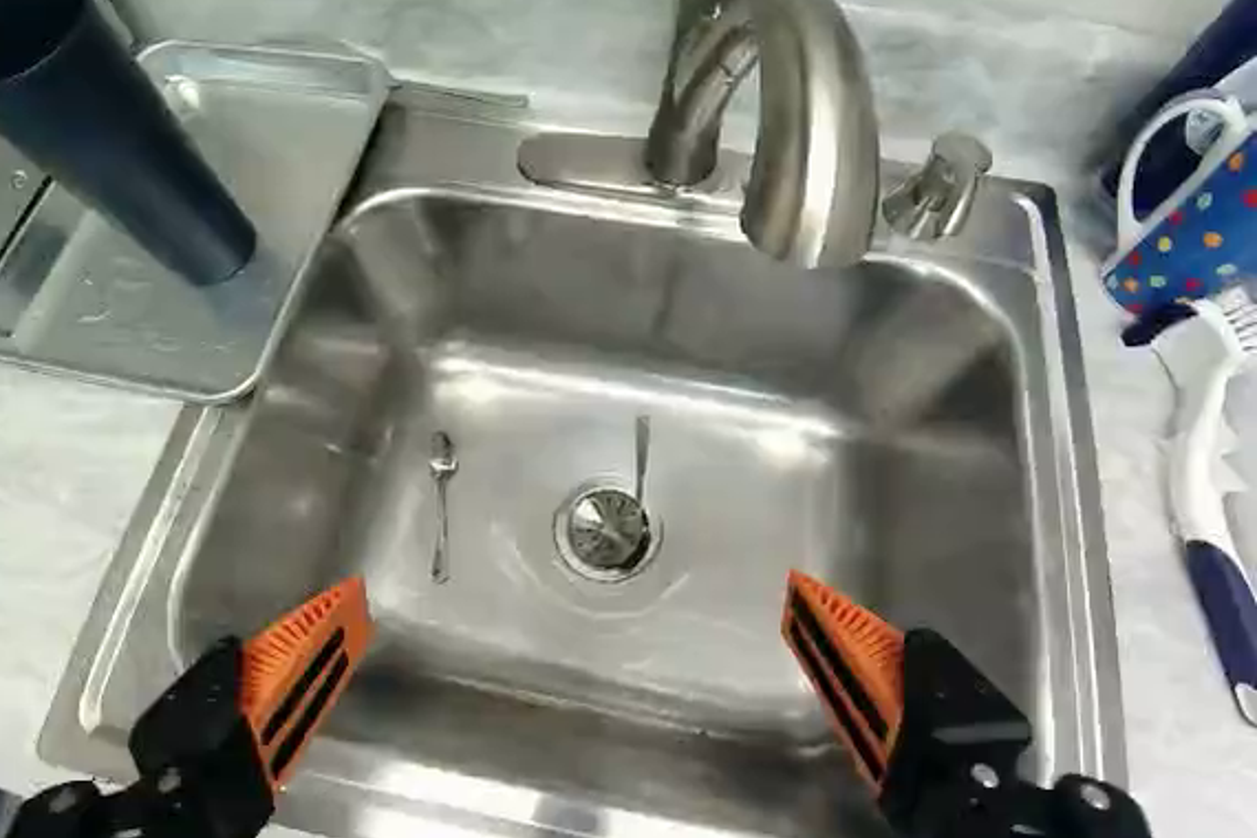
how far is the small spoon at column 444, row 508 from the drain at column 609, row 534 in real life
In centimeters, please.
~17.3 centimeters
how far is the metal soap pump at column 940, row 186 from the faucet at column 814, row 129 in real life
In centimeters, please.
~27.0 centimeters
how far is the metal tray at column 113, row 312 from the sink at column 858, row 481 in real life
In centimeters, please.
~65.9 centimeters
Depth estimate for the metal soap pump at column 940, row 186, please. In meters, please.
Depth: 0.374 meters.
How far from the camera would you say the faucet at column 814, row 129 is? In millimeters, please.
About 188 millimeters.
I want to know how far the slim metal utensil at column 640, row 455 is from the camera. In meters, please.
0.562 meters.
